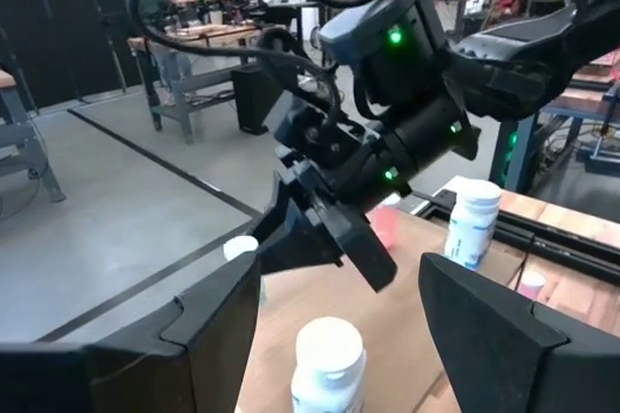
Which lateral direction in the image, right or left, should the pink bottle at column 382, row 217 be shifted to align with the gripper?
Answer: left
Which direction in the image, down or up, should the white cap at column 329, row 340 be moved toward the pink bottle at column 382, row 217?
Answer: up
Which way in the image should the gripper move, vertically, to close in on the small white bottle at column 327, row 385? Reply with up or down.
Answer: down
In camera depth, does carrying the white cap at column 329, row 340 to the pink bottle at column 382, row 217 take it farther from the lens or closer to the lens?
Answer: farther
